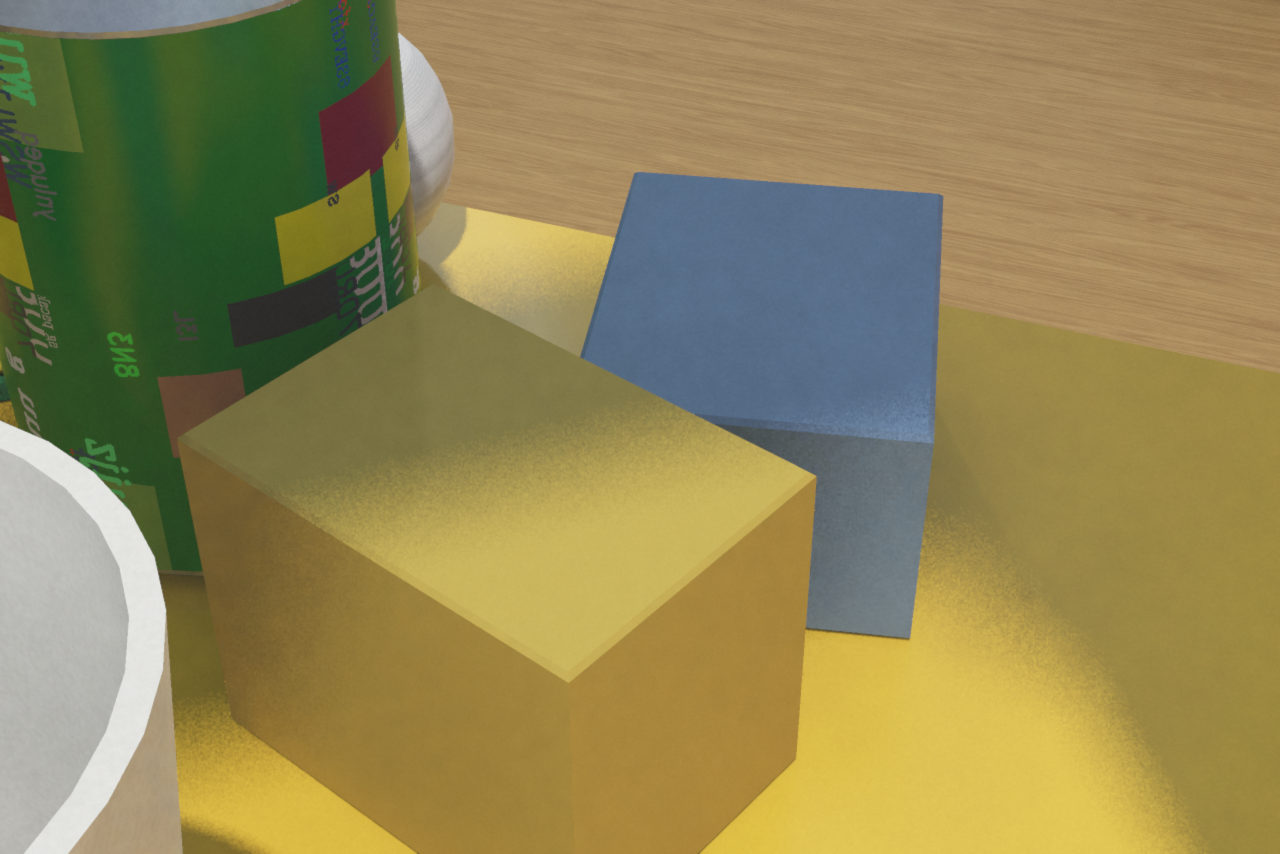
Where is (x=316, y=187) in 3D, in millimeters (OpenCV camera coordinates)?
(-50, -37, 287)

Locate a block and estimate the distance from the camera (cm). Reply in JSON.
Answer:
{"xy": [795, 354], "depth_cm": 30.5}

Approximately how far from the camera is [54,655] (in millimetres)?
184

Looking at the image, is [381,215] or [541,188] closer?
[381,215]

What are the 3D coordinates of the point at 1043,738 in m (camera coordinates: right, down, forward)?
(0.064, 0.050, 0.297)

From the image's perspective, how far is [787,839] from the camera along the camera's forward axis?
0.923 ft

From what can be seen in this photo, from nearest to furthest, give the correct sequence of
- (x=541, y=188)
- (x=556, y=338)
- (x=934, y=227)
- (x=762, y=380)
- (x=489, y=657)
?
(x=489, y=657), (x=762, y=380), (x=934, y=227), (x=556, y=338), (x=541, y=188)

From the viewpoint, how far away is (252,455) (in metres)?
0.261

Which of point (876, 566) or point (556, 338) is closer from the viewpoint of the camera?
point (876, 566)

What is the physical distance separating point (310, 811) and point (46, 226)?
9.7 centimetres

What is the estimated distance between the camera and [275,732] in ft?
0.957

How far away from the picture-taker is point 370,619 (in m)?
0.253

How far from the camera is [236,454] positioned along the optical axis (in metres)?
0.261

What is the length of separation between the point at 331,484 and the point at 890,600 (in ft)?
0.333

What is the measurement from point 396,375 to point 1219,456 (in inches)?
6.52

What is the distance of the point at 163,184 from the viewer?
27.5 centimetres

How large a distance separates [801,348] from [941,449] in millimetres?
60

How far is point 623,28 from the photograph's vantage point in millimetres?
2255
